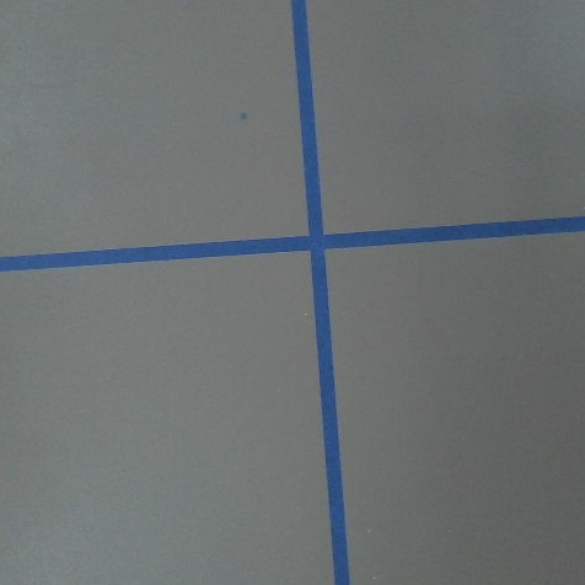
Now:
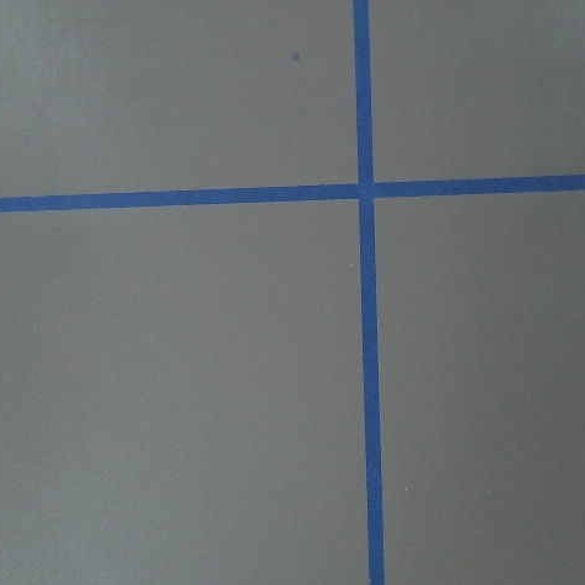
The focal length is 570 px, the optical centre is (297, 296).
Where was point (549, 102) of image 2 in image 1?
[488, 152]
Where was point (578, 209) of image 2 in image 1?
[519, 253]
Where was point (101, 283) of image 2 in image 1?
[62, 341]
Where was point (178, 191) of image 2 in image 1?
[135, 249]
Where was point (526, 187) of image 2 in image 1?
[469, 234]
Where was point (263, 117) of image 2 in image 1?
[215, 175]
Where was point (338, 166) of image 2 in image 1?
[289, 220]
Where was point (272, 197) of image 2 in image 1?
[226, 252]
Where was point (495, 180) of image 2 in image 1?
[440, 228]
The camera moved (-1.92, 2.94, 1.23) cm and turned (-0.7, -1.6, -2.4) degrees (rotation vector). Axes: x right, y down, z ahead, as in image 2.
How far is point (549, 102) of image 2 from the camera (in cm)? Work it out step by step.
Match in image 1: (488, 152)
Lens distortion: small
Without the rotation = (488, 152) rotated by (0.7, 1.6, 2.4) degrees = (513, 152)
Disparity in y = 152 − 102 = 50 px
Pixels from centre = 152 − 296 = -144 px
Depth = (focal length × move down − pixels from centre × move ahead) / disparity = (570 × 2.94 − (-144) × 1.23) / 50 = (1675.8 − (-177.12)) / 50 = 1852.92 / 50 = 37.1 cm
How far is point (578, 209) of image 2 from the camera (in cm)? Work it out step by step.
Match in image 1: (519, 253)
Lens distortion: small
Without the rotation = (519, 253) rotated by (0.7, 1.6, 2.4) degrees = (540, 255)
Disparity in y = 255 − 209 = 46 px
Pixels from centre = 255 − 296 = -41 px
Depth = (focal length × move down − pixels from centre × move ahead) / disparity = (570 × 2.94 − (-41) × 1.23) / 46 = (1675.8 − (-50.43)) / 46 = 1726.23 / 46 = 37.5 cm
